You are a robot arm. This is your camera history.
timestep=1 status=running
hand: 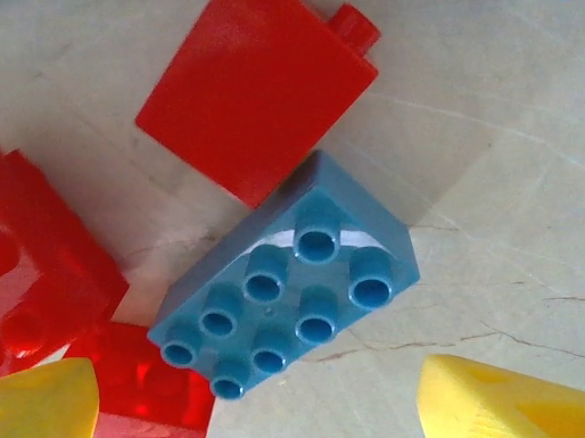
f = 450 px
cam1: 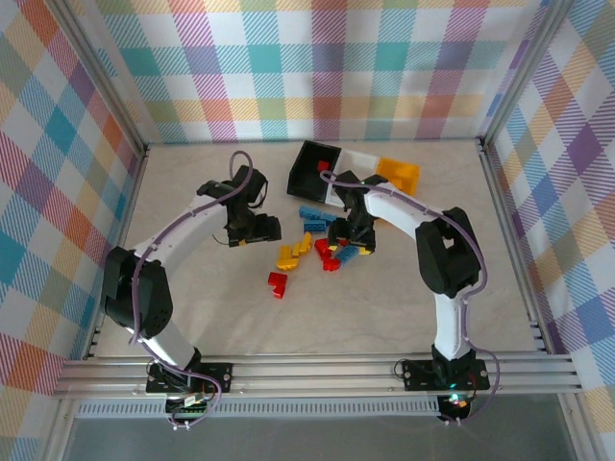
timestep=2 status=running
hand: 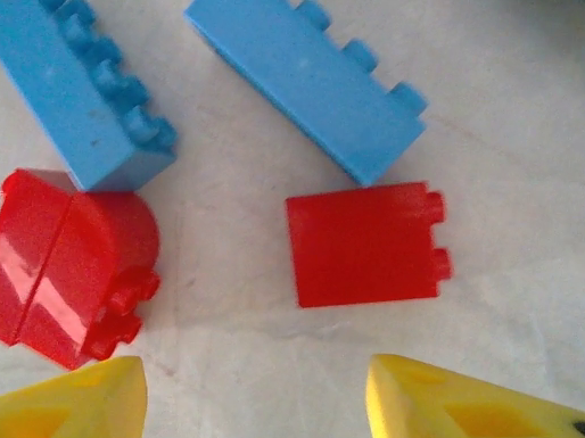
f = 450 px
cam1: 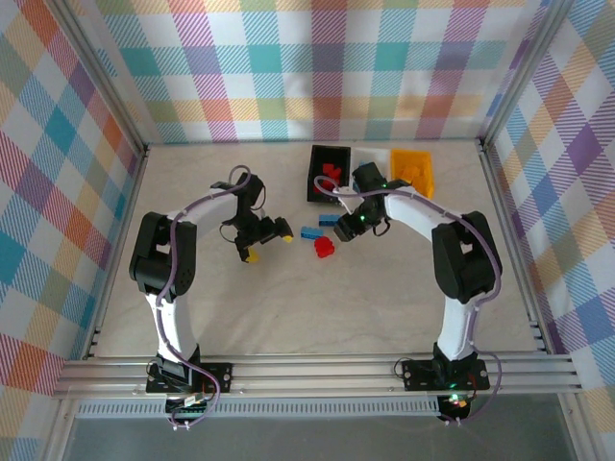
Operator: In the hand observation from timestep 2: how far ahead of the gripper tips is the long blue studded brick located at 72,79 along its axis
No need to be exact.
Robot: The fingertips would draw even with the long blue studded brick located at 72,79 after a forward move of 54 millimeters.
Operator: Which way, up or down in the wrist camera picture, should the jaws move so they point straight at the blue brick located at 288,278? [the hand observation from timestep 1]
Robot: In the camera picture, the jaws need to travel toward the blue brick located at 288,278 by going up.
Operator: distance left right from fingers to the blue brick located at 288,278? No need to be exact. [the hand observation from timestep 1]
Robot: The side-to-side move that centers the gripper on the blue brick located at 288,278 is 7 millimeters right.
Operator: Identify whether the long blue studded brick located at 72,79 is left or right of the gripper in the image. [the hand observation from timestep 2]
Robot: The long blue studded brick located at 72,79 lies to the gripper's left.
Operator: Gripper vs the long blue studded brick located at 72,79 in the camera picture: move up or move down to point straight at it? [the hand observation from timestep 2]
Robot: In the gripper's camera frame, the direction toward the long blue studded brick located at 72,79 is up.
